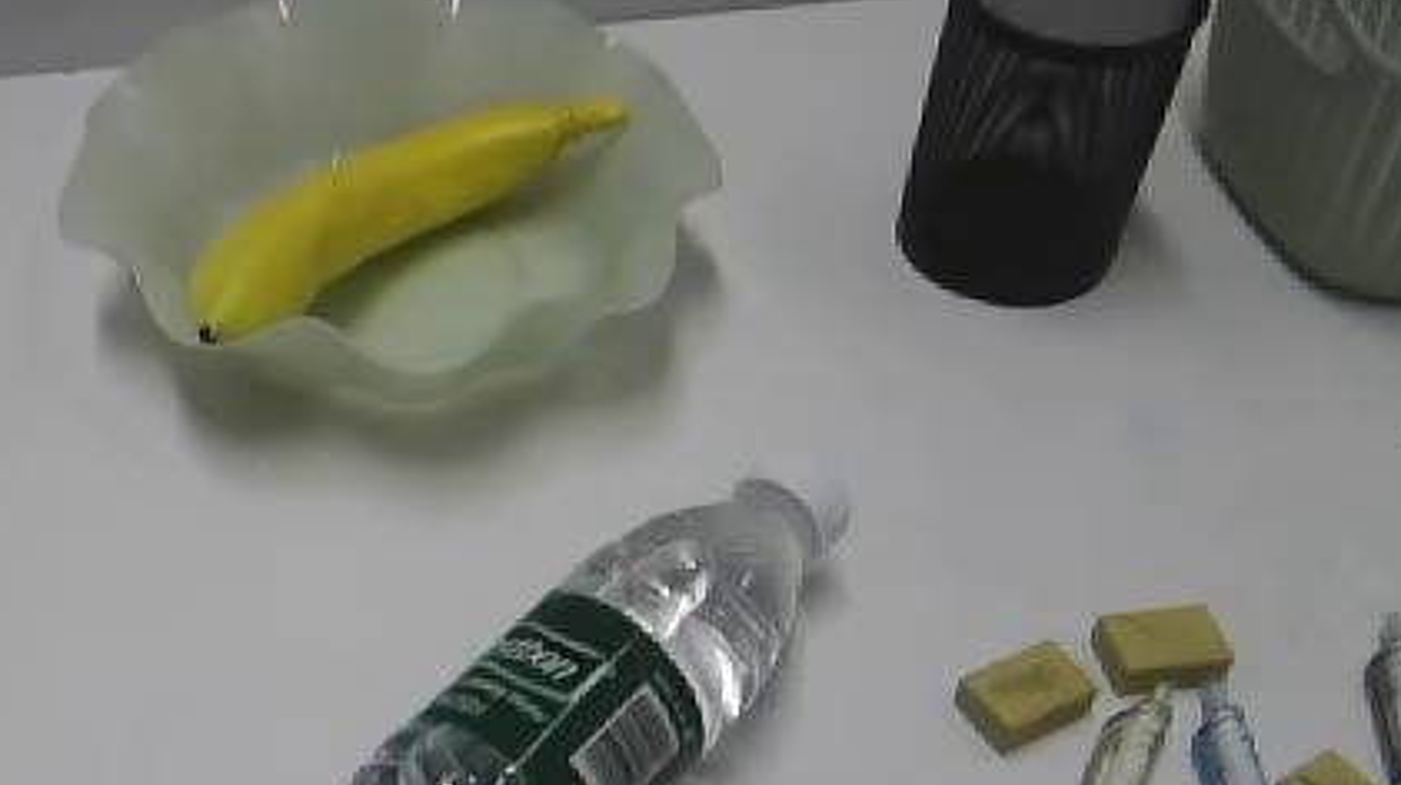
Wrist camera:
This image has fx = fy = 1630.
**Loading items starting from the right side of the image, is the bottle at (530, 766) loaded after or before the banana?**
Before.

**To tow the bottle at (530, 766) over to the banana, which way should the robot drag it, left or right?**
Left.

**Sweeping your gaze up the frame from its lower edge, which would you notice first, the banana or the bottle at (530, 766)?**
The bottle.

